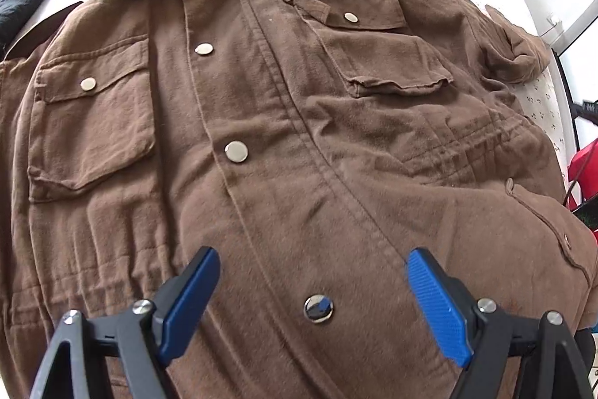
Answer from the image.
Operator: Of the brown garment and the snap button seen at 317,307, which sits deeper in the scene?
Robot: The brown garment is more distant.
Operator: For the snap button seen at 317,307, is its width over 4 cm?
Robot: no
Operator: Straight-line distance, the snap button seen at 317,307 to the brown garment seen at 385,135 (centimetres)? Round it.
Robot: The distance is about 13 cm.
